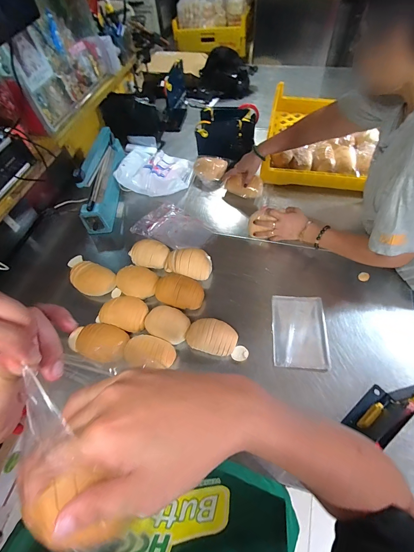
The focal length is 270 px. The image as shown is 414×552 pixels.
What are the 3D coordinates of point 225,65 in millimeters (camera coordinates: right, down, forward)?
(83, -937, 1186)

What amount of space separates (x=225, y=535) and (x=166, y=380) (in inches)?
6.69

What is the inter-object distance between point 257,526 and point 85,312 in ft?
4.01

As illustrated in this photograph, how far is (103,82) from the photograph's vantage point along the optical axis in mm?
993

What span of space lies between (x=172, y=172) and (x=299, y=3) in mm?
1466

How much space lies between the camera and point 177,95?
1186 mm

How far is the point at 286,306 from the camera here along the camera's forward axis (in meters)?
0.70

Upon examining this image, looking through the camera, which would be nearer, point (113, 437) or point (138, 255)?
point (113, 437)

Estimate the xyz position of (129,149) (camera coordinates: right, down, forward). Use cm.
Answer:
(-30.3, -49.5, 104.3)

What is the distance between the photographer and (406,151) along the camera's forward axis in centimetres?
49.0

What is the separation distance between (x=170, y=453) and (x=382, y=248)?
1.986 ft

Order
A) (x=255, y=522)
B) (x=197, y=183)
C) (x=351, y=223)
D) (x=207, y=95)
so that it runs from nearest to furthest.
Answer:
(x=255, y=522) → (x=351, y=223) → (x=197, y=183) → (x=207, y=95)

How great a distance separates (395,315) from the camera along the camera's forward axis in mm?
1325

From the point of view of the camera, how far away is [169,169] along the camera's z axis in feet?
3.21

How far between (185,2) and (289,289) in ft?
6.46

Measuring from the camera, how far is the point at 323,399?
1.929 feet

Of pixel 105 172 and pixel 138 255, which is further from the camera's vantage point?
pixel 105 172

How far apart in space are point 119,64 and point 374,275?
1165 millimetres

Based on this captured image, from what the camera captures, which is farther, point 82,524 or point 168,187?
point 168,187

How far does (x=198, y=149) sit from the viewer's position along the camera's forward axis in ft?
3.33

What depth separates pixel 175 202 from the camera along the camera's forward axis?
3.061ft

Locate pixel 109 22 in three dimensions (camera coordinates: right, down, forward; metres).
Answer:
(-0.348, -0.904, 0.950)

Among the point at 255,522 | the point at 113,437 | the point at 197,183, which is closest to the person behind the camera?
the point at 113,437
